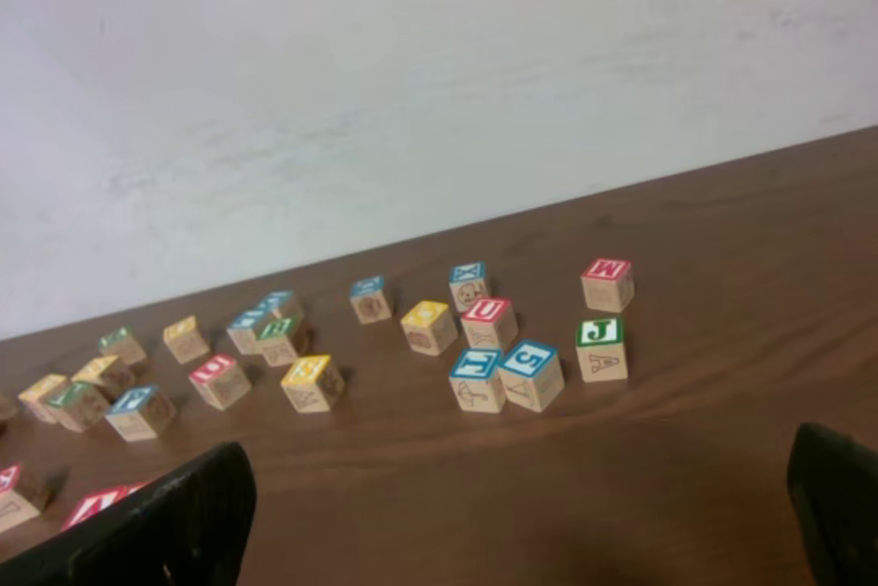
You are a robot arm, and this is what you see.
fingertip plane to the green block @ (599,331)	0.24 m
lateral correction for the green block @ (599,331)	right
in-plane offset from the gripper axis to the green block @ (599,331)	0.06 m to the right and 0.10 m down
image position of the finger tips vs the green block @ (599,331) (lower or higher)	lower
